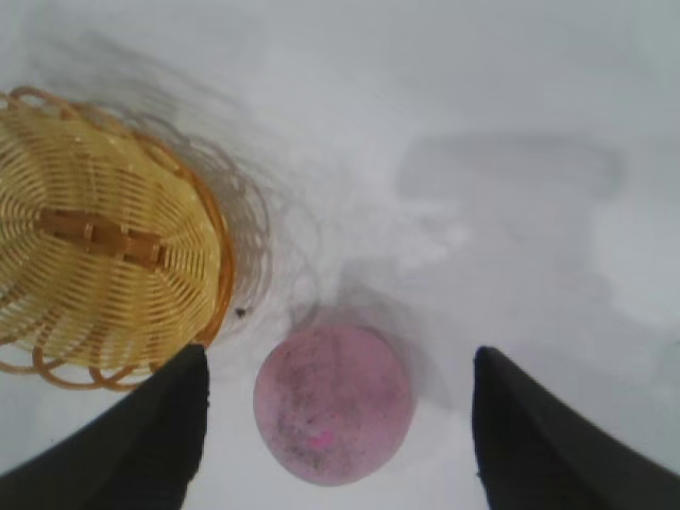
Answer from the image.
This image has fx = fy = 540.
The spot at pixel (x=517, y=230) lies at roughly 21.9 cm from the camera.
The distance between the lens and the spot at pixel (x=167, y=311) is 25.1 cm.
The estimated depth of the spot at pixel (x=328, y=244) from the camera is 24.1 cm.
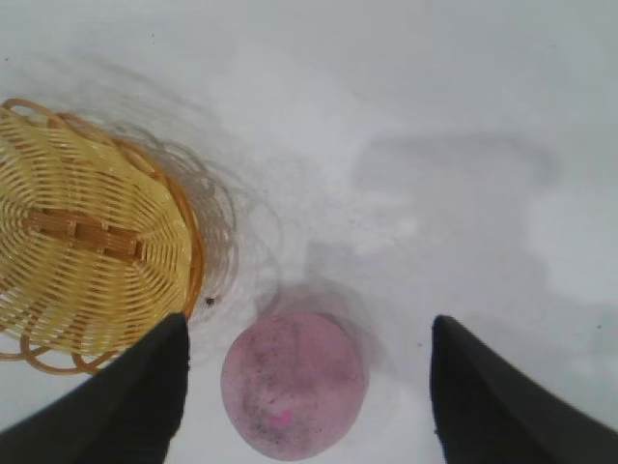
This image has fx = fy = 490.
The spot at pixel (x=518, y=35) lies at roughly 21.8 cm from the camera.
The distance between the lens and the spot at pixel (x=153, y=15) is 26.5 cm.
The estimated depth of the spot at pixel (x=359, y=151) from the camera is 23.5 cm.
